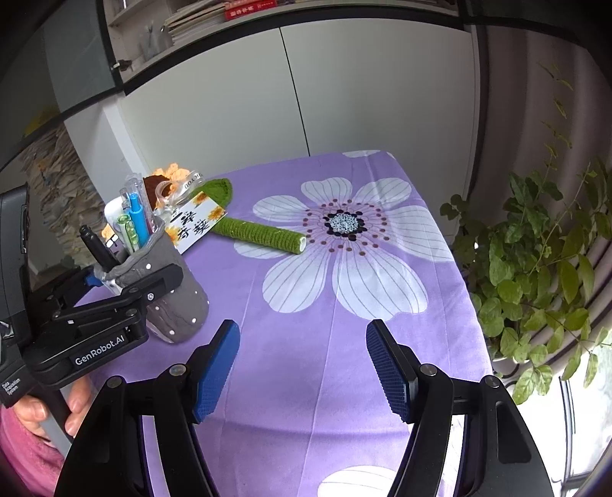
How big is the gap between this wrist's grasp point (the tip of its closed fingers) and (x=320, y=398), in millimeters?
64

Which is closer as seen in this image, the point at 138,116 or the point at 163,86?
the point at 163,86

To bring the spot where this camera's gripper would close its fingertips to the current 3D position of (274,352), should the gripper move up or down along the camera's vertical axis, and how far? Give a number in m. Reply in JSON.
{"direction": "down", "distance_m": 0.037}

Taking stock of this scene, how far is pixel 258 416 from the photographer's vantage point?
0.143 m

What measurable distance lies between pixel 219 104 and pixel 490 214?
2.945 feet

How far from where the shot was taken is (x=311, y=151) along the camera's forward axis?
0.609m

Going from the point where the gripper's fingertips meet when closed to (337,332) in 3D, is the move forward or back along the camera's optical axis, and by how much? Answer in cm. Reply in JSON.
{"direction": "forward", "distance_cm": 5.3}

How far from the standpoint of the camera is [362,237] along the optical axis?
249mm

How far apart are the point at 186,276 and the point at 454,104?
74.1 cm

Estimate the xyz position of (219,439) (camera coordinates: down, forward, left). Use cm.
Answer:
(13.5, 13.2, 6.4)

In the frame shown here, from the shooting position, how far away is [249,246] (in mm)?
275

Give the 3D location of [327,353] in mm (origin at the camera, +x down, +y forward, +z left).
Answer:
(71, 171, -18)

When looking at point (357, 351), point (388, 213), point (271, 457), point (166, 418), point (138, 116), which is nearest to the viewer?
point (166, 418)

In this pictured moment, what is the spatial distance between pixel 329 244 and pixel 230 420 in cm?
19.4

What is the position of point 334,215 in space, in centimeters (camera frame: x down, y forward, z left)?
(-5.6, 28.0, -3.6)

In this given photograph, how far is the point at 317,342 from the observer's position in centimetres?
17.9

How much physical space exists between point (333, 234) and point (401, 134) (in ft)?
1.627

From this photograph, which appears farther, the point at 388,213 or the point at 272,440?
the point at 388,213

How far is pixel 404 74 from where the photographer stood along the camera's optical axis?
0.417 metres

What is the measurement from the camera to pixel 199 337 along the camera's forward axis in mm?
200

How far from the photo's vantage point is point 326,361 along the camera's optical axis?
16.7 cm

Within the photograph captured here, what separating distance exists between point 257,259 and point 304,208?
0.098m

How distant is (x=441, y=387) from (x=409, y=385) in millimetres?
12

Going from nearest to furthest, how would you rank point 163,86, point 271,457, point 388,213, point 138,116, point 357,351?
point 271,457
point 357,351
point 388,213
point 163,86
point 138,116

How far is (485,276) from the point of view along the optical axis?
36.8 centimetres

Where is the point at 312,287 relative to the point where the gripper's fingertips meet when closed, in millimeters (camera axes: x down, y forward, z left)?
(-12, 89, -7)

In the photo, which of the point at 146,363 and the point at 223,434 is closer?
the point at 223,434
